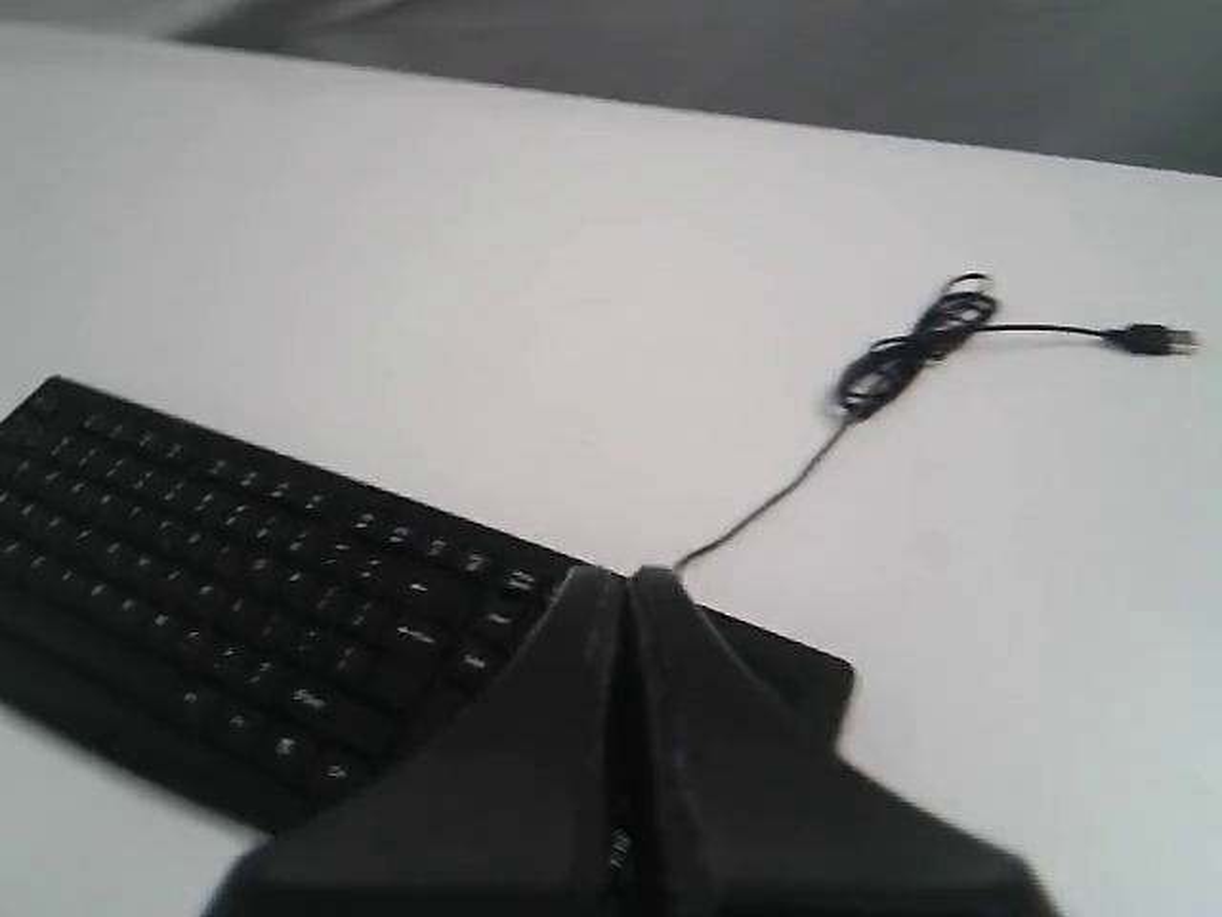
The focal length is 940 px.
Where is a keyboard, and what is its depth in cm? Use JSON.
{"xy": [235, 619], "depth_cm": 38.6}
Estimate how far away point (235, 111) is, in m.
0.705
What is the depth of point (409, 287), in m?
0.546
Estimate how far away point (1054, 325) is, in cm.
46.9
